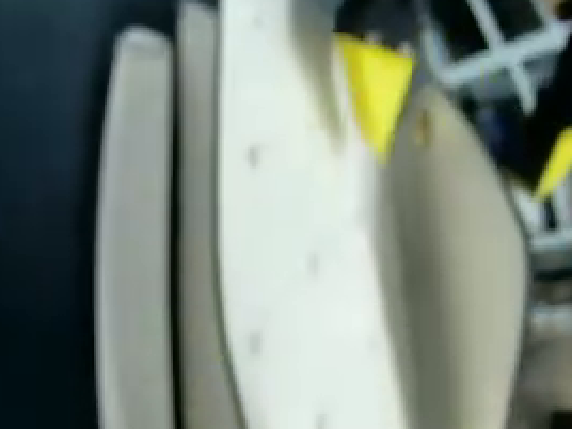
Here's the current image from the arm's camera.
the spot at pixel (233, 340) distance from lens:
92 mm
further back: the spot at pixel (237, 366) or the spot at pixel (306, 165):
the spot at pixel (306, 165)
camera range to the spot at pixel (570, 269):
2551 mm
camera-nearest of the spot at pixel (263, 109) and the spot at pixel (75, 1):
the spot at pixel (263, 109)
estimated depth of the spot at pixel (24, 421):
98 mm
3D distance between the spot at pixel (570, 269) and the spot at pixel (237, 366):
3106 mm
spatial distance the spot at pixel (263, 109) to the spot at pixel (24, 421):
108 mm
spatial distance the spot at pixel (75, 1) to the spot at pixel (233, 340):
146 mm
